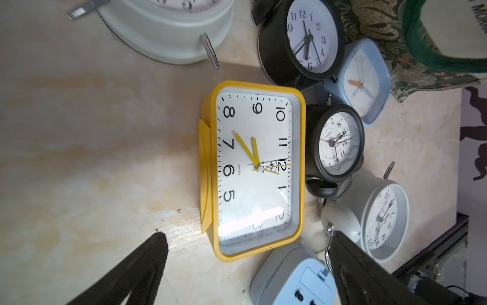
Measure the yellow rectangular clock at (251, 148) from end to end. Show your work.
Real size ≈ 14.3 cm
Endpoints: (250, 255), (252, 83)
Size in the image = √((252 − 250)² + (255 − 83)²) = 172 px
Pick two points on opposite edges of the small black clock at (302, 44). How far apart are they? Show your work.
Real size ≈ 9.8 cm
Endpoints: (257, 44), (344, 44)
Size in the image = 344 − 257 = 87 px
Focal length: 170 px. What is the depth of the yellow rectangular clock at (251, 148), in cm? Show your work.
Depth = focal length × real size ÷ size in the image = 170 × 14.3 ÷ 172 = 14.1 cm
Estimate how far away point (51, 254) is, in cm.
12.6
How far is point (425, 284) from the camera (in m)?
0.328
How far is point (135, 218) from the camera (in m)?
0.147
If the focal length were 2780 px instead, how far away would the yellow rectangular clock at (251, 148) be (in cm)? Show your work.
Depth = focal length × real size ÷ size in the image = 2780 × 14.3 ÷ 172 = 231.1 cm
